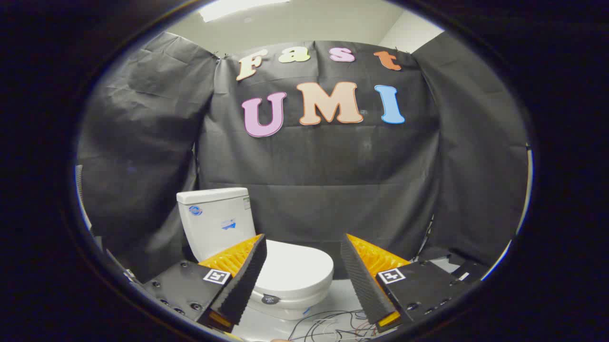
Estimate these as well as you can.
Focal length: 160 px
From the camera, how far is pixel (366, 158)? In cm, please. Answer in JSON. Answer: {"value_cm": 79.2}
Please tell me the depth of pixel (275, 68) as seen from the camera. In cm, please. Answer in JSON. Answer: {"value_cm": 78.0}
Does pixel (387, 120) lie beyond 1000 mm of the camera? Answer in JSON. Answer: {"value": false}
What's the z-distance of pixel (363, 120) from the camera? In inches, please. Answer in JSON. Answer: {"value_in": 30.4}
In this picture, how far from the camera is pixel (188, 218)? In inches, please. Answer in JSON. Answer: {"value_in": 17.4}
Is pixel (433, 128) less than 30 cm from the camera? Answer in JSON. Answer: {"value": false}
